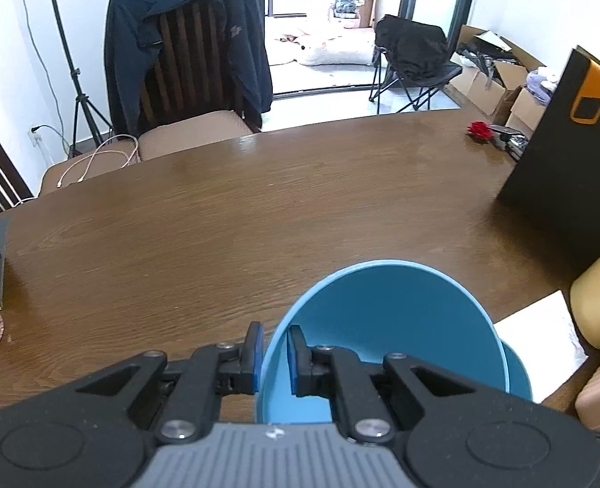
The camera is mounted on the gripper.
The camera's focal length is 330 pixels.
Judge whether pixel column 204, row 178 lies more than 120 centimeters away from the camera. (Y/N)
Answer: N
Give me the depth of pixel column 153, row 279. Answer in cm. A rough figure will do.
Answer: 40 centimeters
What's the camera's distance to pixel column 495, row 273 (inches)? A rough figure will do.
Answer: 18 inches
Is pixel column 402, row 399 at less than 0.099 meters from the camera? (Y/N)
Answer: Y
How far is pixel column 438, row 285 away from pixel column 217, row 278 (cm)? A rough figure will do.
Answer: 30 centimeters
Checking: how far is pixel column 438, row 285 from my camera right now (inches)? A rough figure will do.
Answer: 7 inches
